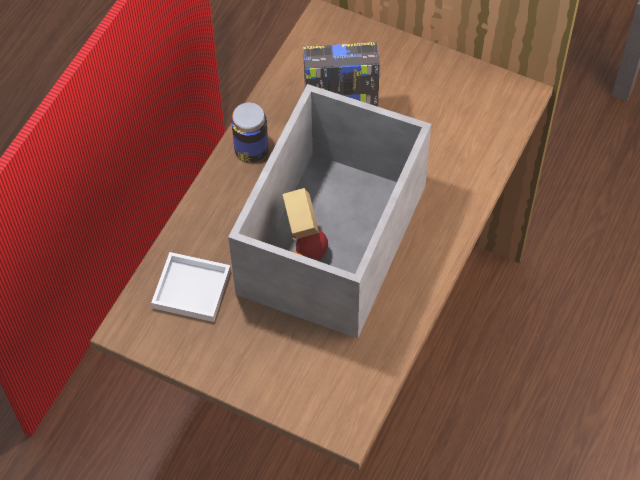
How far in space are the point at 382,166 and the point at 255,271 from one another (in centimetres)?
39.4

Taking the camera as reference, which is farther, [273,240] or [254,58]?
[254,58]

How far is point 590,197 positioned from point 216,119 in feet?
3.363

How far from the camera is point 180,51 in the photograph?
3376 millimetres

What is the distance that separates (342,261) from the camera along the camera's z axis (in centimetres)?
282.6

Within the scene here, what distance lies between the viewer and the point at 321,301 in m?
2.670

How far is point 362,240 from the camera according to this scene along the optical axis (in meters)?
2.850

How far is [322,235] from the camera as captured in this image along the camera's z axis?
9.150 feet

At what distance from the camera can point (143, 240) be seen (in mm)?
3635

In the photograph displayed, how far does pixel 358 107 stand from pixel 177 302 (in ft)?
1.714

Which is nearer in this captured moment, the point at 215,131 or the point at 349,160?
the point at 349,160

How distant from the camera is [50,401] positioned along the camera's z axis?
347.5 cm

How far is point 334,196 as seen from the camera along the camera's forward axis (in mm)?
2906

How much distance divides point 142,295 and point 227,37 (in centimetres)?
147.3

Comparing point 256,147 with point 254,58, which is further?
point 254,58

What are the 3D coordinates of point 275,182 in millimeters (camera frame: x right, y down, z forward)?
(-86, -112, 2744)

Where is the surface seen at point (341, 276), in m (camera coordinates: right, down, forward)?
(0.039, 0.066, 2.558)

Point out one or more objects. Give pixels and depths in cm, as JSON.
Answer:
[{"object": "tray", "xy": [191, 287], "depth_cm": 279.8}, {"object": "box", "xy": [300, 213], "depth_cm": 272.6}]
